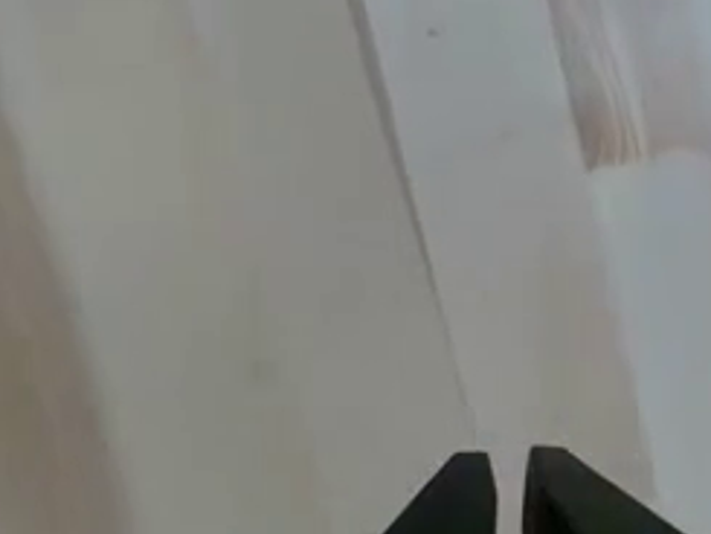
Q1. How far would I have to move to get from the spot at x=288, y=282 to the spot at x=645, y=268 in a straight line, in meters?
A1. 0.09 m.

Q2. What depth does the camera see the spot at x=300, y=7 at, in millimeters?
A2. 242 mm.

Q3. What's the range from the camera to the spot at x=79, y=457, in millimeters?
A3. 257 mm.

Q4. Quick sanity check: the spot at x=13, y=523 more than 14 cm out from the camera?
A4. Yep.

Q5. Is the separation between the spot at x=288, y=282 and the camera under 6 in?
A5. Nope.

